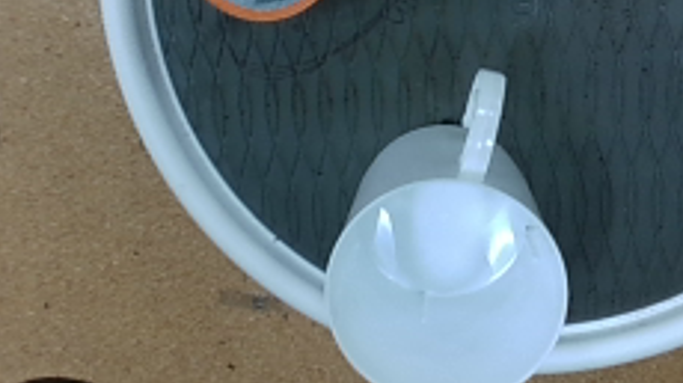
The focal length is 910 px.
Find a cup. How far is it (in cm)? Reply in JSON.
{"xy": [446, 283], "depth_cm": 34.1}
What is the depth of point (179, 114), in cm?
34.2
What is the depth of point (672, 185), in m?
0.34
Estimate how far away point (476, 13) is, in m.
0.33
